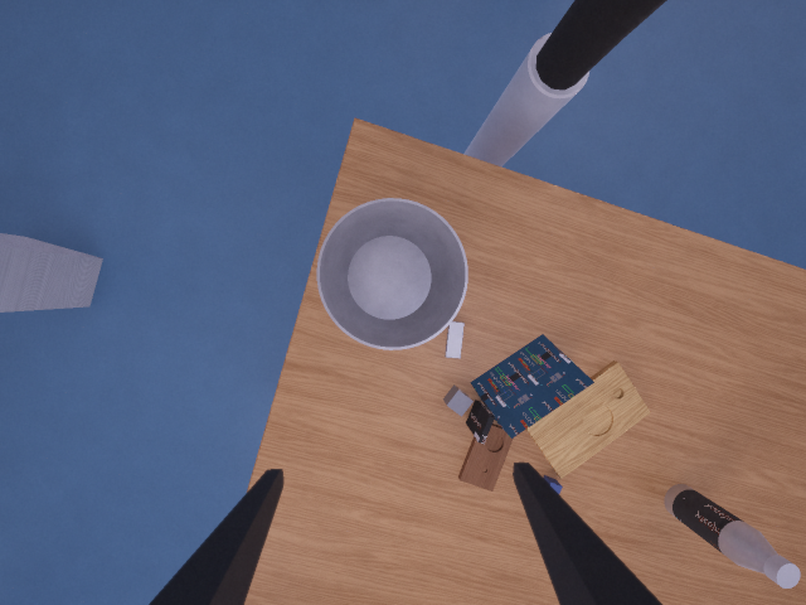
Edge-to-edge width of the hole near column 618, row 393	0.7 in
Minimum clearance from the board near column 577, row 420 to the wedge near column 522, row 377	1.3 in
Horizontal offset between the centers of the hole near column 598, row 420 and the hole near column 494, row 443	6.3 in
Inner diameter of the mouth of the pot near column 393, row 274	6.2 in
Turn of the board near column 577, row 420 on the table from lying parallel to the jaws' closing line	34°
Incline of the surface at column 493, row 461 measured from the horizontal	1°
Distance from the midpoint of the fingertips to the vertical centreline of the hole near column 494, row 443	9.2 in
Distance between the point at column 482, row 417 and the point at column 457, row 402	1.5 in
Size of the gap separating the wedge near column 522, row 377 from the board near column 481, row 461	0.3 in
